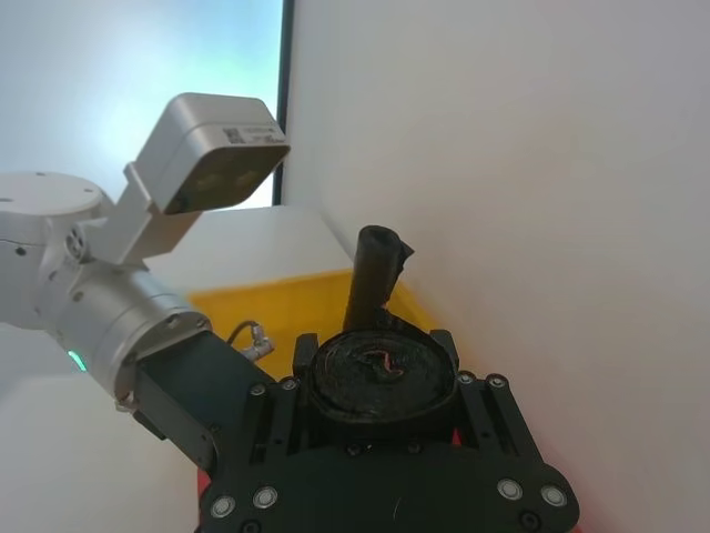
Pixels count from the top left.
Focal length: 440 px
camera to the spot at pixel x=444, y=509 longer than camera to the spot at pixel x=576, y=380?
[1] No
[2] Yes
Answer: 1
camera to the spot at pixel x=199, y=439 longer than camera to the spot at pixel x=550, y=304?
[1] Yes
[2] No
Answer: 2
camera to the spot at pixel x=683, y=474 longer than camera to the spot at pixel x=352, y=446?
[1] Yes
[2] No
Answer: 1
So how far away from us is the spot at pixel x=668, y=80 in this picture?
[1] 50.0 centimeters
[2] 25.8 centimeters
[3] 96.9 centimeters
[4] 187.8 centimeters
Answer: 2
